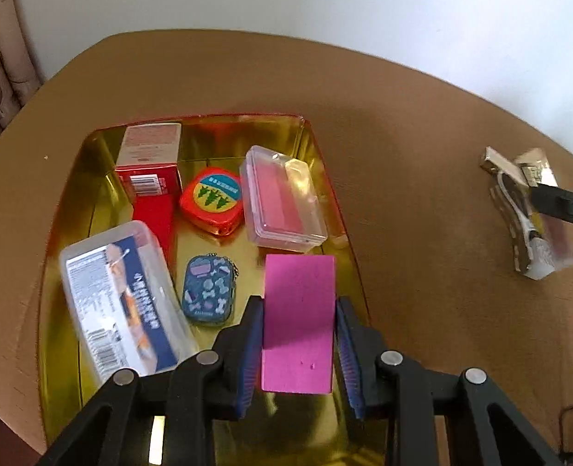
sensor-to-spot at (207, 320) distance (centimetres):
14.9
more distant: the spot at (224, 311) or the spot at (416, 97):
spot at (416, 97)
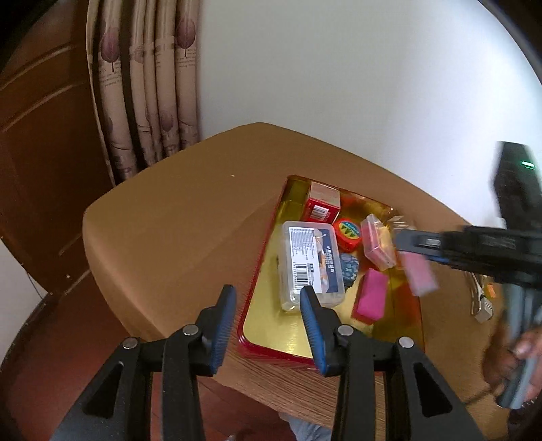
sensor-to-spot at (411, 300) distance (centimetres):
19.5
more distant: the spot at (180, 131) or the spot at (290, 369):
spot at (180, 131)
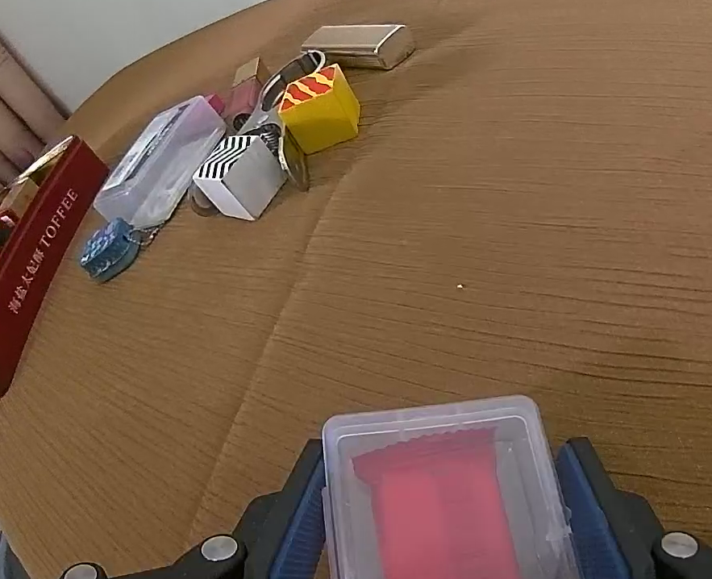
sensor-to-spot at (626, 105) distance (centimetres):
17.4
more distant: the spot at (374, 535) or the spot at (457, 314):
spot at (457, 314)
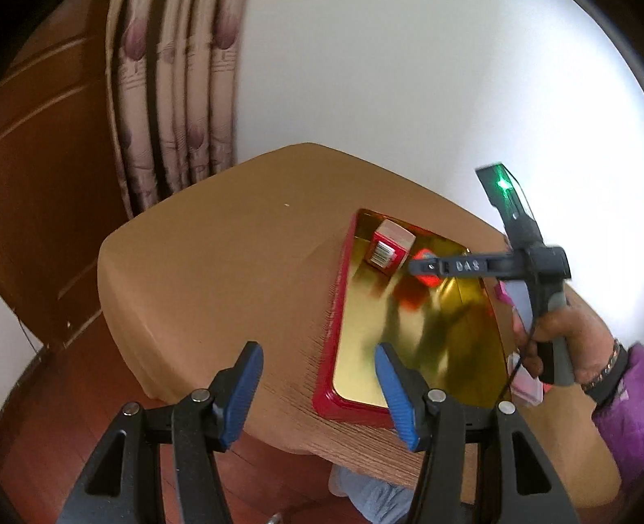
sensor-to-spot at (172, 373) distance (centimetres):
22.7
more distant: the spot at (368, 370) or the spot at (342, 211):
spot at (342, 211)
